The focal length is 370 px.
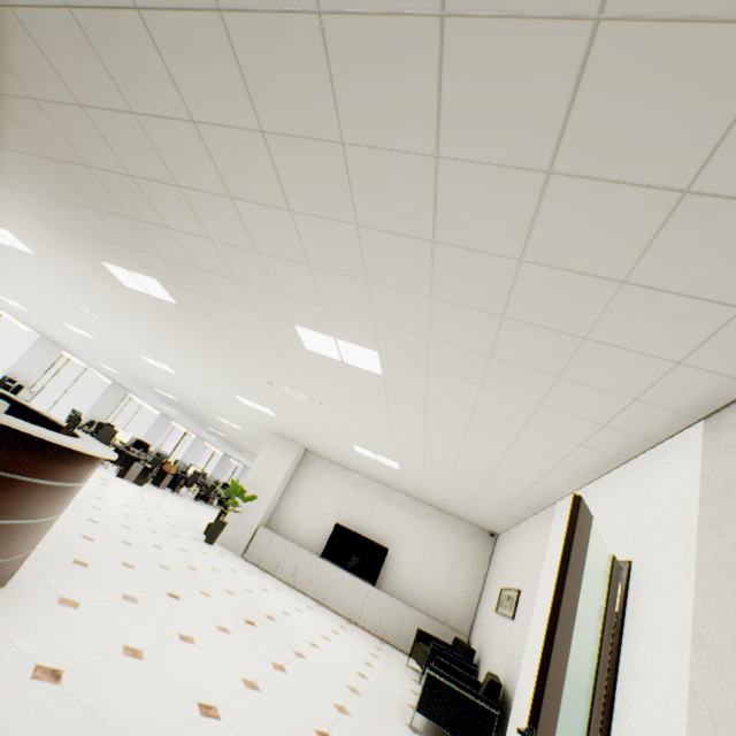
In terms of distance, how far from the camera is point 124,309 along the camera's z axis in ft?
20.7

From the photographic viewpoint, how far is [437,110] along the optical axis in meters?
1.55

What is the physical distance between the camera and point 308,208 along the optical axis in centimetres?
237

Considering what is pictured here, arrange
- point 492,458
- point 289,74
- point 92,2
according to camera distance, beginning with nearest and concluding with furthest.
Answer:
point 289,74, point 92,2, point 492,458

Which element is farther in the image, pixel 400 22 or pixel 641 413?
pixel 641 413

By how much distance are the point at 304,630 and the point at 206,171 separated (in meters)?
6.16

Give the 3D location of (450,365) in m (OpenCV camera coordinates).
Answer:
(0.72, -0.03, 3.23)

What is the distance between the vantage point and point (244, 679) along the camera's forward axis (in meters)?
3.26

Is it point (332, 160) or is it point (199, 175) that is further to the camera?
point (199, 175)

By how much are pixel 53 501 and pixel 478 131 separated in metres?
3.63

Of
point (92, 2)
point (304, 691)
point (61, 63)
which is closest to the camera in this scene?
point (92, 2)

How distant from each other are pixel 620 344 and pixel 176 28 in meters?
2.86

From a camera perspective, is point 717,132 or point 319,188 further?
point 319,188

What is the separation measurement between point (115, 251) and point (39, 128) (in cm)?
156

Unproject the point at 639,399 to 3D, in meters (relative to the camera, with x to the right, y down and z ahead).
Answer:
(1.87, 0.22, 2.53)

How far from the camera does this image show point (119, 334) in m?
8.19

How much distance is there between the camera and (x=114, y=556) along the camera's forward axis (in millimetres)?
4629

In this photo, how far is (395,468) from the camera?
7.56 meters

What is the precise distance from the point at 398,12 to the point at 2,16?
8.13 feet

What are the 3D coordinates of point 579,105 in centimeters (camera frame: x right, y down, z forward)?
(76, -95, 133)

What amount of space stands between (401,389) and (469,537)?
645cm

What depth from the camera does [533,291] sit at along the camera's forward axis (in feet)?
7.03

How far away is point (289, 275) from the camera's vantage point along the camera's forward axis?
313 cm
